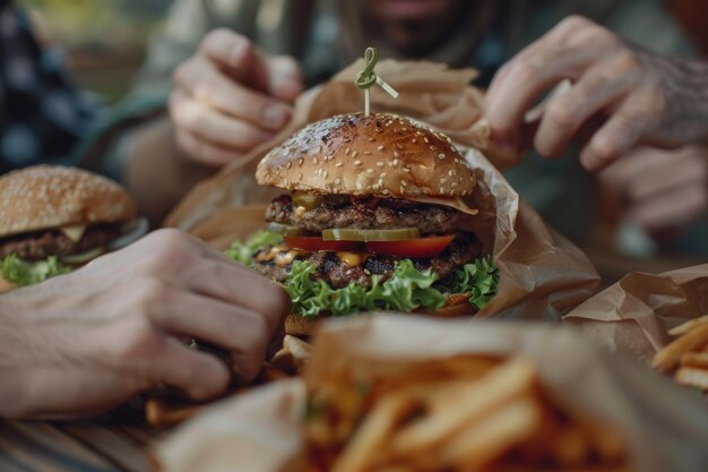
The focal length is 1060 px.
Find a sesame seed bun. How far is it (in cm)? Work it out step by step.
Location: (369, 159)
Edge pixels: (265, 156), (466, 163)
Size in pixels = √((466 - 265)² + (163 - 156)²) = 201 px
Physical size ≈ 10.8 cm
Depth = focal length · physical size / size in pixels = 1060 · 10.8 / 201 = 57.0 cm
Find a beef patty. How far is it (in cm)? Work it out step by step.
Location: (374, 263)
Edge pixels: (257, 269), (478, 256)
Size in pixels = √((478 - 257)² + (269 - 256)²) = 221 px
Physical size ≈ 11.8 cm
Depth = focal length · physical size / size in pixels = 1060 · 11.8 / 221 = 56.6 cm
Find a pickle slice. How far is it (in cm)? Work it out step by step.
Location: (370, 234)
Edge pixels: (322, 234), (420, 233)
Size in pixels = √((420 - 322)² + (234 - 233)²) = 98 px
Physical size ≈ 5.2 cm
Depth = focal length · physical size / size in pixels = 1060 · 5.2 / 98 = 56.2 cm
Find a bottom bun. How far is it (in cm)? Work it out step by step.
Location: (446, 311)
Edge pixels: (285, 327), (471, 305)
Size in pixels = √((471 - 285)² + (327 - 305)²) = 187 px
Physical size ≈ 9.9 cm
Depth = focal length · physical size / size in pixels = 1060 · 9.9 / 187 = 56.1 cm
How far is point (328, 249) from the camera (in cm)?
58.1
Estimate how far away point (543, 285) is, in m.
0.547
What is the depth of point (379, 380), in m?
0.394
